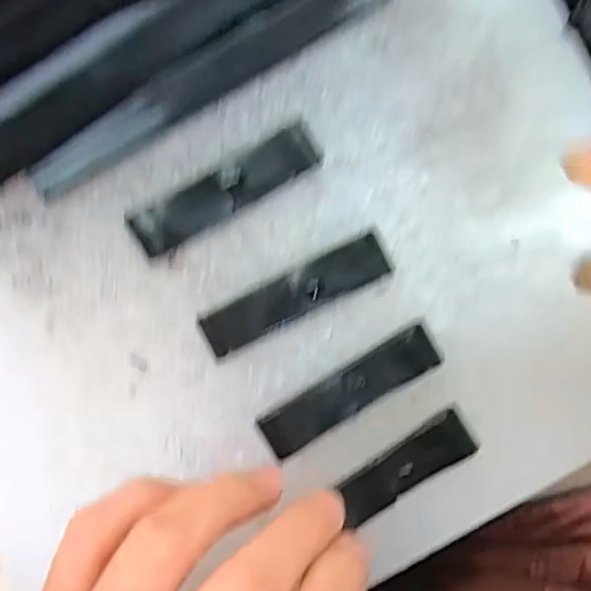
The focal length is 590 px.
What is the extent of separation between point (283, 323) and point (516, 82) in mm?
118

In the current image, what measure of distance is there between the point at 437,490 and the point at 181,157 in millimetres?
142

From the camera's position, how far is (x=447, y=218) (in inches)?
8.20

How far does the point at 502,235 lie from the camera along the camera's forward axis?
21.0cm

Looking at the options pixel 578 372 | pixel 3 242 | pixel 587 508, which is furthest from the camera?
pixel 587 508

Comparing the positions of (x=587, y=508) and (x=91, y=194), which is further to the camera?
(x=587, y=508)

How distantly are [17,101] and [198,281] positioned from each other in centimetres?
7.9

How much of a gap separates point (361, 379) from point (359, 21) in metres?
0.122

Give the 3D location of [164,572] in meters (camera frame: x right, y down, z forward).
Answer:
(-0.030, 0.064, 0.138)

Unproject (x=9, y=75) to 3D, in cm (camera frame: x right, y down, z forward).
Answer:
(-8.8, -6.8, 18.3)

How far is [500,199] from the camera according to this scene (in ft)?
0.687

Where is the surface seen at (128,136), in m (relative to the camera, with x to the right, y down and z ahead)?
(-0.055, -0.052, 0.195)

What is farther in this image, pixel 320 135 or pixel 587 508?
pixel 587 508

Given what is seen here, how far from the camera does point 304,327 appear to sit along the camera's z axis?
0.657 feet

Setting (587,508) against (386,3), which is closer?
(386,3)

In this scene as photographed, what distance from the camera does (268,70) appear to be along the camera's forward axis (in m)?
0.202

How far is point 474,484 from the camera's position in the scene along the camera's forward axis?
0.670 feet

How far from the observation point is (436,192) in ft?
0.679

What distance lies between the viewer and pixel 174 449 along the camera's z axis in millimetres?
196

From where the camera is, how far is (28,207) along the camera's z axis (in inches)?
7.56

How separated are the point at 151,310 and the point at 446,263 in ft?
0.336

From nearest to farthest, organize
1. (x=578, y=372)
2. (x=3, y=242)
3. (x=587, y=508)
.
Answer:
(x=3, y=242) < (x=578, y=372) < (x=587, y=508)

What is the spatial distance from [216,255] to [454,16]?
0.119m
